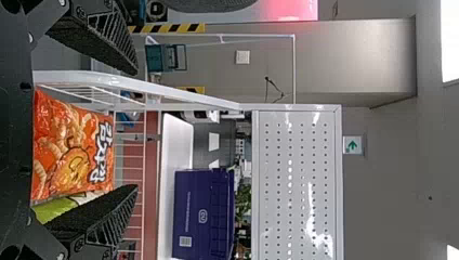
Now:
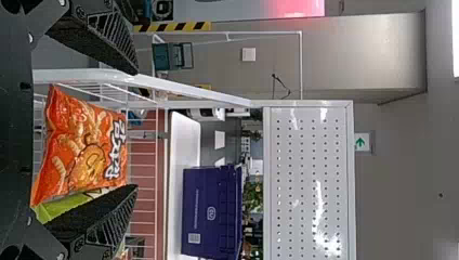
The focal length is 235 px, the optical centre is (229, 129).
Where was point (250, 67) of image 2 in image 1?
[244, 70]
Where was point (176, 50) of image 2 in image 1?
[170, 51]
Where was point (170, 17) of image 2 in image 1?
[164, 19]
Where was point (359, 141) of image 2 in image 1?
[352, 144]
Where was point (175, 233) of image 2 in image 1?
[166, 237]
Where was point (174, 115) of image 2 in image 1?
[167, 117]
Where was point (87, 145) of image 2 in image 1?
[70, 148]
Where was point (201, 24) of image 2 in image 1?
[196, 26]
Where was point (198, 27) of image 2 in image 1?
[192, 29]
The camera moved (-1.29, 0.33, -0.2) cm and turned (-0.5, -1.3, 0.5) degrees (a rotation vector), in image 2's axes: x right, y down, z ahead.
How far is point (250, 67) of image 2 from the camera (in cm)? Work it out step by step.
Match in image 1: (244, 70)
Lens distortion: small
Without the rotation = (244, 70) rotated by (0.5, 1.3, -0.5) degrees = (249, 68)
Parallax in x = 249 - 250 = -1 px, too small to triangulate
Depth ≈ 219.4 cm
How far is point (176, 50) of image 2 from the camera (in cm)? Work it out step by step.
Match in image 1: (170, 51)
Lens distortion: small
Without the rotation = (170, 51) rotated by (0.5, 1.3, -0.5) degrees = (175, 50)
Parallax in x = 175 - 176 = -1 px, too small to triangulate
Depth ≈ 194.4 cm
